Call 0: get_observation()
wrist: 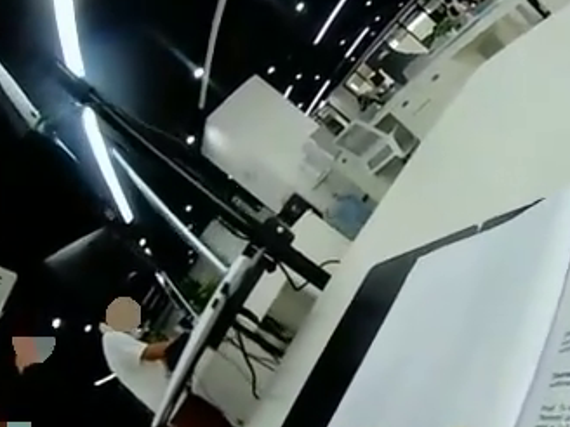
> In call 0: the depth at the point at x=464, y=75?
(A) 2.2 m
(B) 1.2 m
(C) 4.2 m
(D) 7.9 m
A
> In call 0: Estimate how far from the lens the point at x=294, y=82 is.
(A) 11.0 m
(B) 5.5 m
B
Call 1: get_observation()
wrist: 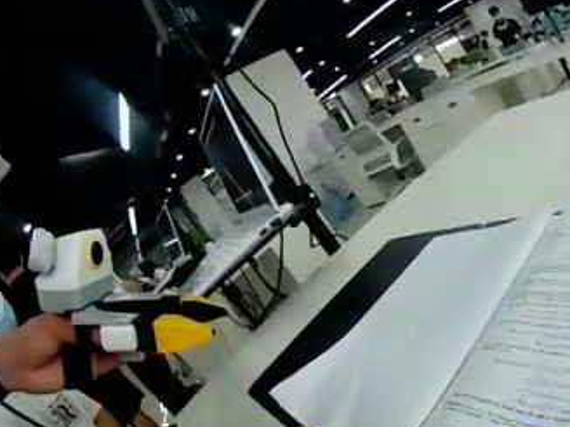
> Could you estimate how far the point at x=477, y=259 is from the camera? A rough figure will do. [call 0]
0.2 m
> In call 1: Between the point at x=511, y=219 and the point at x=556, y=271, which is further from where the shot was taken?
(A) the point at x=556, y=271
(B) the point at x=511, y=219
B
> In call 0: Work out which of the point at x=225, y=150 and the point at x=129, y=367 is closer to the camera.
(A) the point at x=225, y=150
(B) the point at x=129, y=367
B
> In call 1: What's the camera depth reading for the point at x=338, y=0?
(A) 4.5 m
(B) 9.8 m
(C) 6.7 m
A
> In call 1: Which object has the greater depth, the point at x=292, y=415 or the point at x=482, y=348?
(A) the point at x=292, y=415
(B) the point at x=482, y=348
A
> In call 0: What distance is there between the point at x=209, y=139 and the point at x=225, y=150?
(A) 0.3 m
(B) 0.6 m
A
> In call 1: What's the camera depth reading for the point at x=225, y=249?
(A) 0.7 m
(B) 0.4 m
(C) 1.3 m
A
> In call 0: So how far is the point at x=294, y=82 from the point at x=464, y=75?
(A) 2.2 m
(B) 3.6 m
B
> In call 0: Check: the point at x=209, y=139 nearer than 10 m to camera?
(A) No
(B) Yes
B
